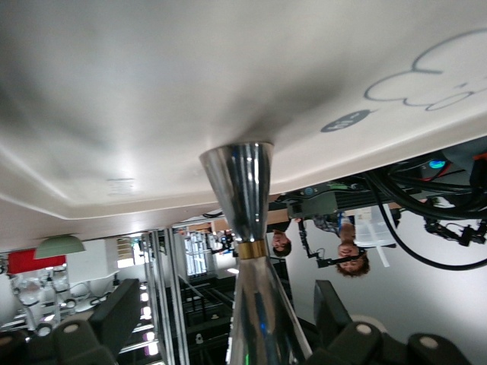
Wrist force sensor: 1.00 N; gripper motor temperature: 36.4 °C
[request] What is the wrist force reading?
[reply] 1.00 N
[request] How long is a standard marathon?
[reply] About 42.2 km
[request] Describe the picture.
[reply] An upside-down view shows a shiny metal jigger with a gold-coloured band between dark gripper fingers, against a white surface with line drawings, with people and equipment in the background.
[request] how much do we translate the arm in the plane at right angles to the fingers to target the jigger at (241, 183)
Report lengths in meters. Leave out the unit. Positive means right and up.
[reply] [0.01, 0.06]
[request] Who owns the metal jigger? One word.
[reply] Unknown
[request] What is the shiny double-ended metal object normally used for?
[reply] Measuring drinks
